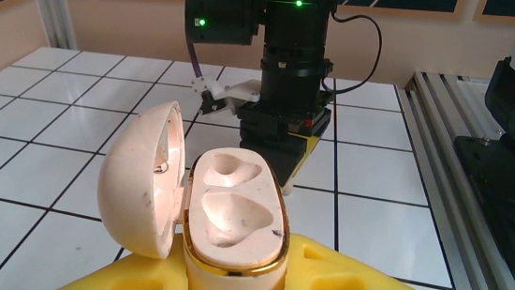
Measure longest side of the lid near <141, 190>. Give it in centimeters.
3.1 centimeters
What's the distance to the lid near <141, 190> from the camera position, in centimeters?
7.0 centimeters
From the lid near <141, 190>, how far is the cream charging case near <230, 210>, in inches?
0.8 inches
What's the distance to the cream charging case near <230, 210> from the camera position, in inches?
3.2 inches
